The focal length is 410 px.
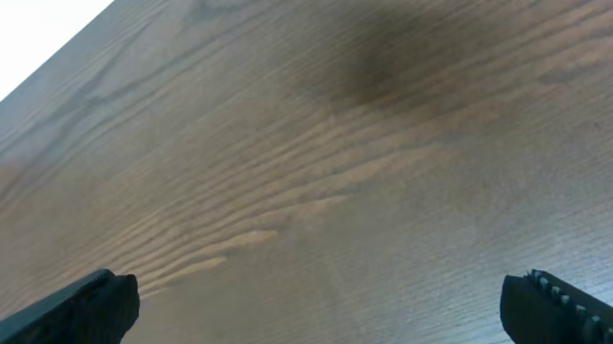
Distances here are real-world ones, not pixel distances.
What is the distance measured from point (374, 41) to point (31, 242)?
0.480 metres

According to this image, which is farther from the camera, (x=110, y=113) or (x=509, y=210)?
(x=110, y=113)

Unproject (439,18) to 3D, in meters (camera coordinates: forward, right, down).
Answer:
(0.314, 0.106, -0.123)

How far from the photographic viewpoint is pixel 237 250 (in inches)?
15.00

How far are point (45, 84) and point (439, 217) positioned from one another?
52.4 cm

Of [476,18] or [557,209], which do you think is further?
[476,18]

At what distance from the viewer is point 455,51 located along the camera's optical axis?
1.007 feet

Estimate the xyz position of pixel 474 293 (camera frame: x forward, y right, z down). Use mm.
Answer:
(288, 120, 86)

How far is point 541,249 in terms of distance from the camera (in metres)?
0.272

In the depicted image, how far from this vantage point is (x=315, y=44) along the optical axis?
363 mm

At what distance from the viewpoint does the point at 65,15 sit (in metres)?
0.494

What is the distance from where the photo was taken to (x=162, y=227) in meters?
0.425

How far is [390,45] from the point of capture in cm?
33.1

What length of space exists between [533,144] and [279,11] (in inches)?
9.94

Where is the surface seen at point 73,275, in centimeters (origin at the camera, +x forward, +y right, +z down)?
(47.8, -26.7, 11.8)

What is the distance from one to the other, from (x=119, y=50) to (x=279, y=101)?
0.237m

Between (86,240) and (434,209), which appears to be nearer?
(434,209)

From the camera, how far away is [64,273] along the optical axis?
0.485 m

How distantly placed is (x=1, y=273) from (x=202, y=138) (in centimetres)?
35.4

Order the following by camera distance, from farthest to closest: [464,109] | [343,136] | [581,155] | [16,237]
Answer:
[16,237], [343,136], [464,109], [581,155]

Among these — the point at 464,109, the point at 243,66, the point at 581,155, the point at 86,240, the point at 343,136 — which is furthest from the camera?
the point at 86,240

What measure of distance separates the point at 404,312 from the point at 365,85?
18.2cm

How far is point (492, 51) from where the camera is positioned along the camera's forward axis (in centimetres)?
29.5
